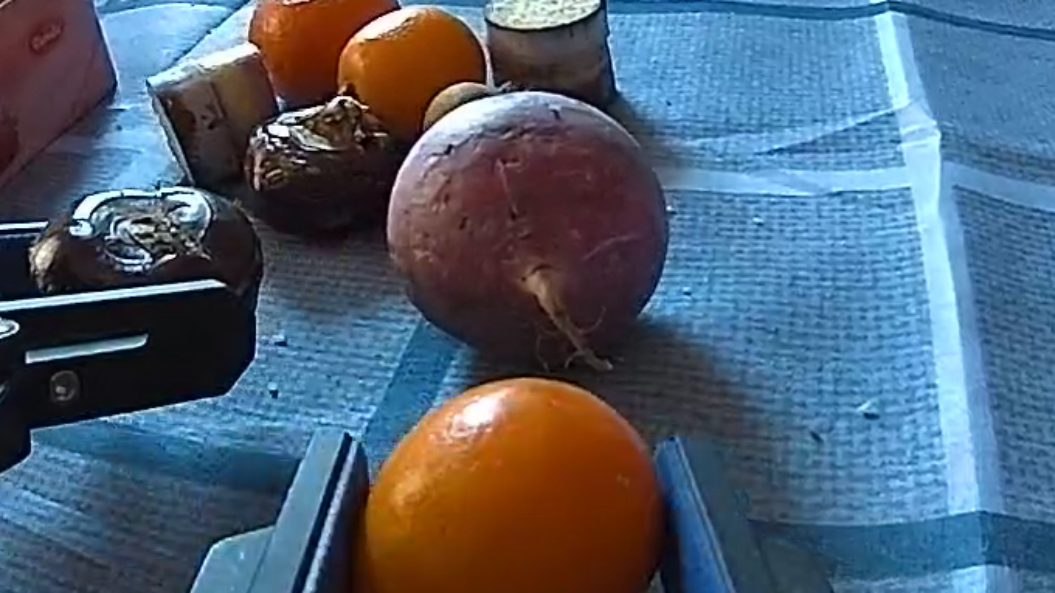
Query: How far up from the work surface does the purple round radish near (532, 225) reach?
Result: 0.05 meters.
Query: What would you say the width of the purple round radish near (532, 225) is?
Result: 0.05 meters.
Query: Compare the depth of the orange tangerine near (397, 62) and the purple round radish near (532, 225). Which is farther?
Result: The orange tangerine.
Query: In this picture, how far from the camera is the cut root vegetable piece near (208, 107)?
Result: 0.24 meters.
